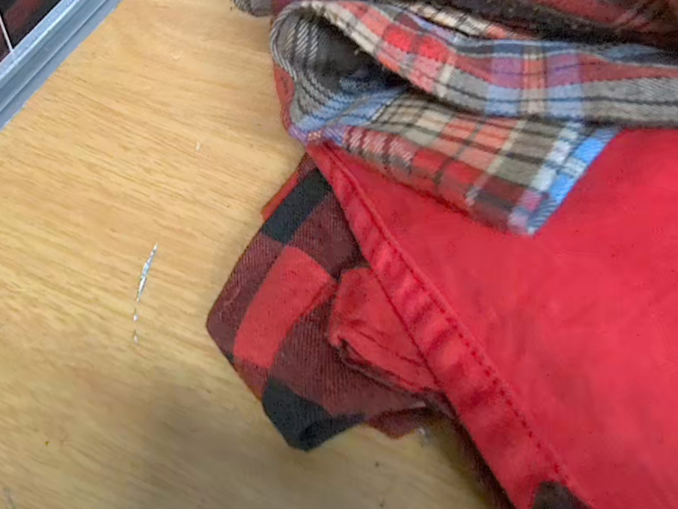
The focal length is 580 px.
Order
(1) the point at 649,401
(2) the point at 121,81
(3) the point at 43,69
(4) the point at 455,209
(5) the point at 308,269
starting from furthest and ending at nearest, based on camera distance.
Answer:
1. (3) the point at 43,69
2. (2) the point at 121,81
3. (5) the point at 308,269
4. (4) the point at 455,209
5. (1) the point at 649,401

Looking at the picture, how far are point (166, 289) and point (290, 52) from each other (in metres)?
0.089

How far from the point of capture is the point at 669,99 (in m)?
0.153

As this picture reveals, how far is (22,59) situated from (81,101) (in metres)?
0.083

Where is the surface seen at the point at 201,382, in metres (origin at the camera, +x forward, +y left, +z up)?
(0.184, 0.044, -0.037)

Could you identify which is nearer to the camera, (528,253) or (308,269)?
(528,253)

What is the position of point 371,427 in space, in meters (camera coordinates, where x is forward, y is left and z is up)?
(0.181, -0.007, -0.046)

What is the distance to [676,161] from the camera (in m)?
0.161

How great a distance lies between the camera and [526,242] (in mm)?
159

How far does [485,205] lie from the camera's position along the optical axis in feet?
0.508

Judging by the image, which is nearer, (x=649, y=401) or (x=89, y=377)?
(x=649, y=401)

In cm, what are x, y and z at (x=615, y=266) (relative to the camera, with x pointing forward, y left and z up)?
(15.5, -6.3, -0.1)

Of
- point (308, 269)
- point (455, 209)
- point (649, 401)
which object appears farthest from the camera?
point (308, 269)

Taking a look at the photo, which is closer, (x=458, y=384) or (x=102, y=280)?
(x=458, y=384)

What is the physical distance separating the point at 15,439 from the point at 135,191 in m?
0.097

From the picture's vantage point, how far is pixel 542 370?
149mm

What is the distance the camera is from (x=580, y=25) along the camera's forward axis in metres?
0.166

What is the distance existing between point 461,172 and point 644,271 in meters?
0.045

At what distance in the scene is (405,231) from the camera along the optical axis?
0.552ft

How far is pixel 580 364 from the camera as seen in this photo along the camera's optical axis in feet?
0.484

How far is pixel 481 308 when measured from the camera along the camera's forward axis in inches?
6.20

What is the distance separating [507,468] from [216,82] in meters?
0.192
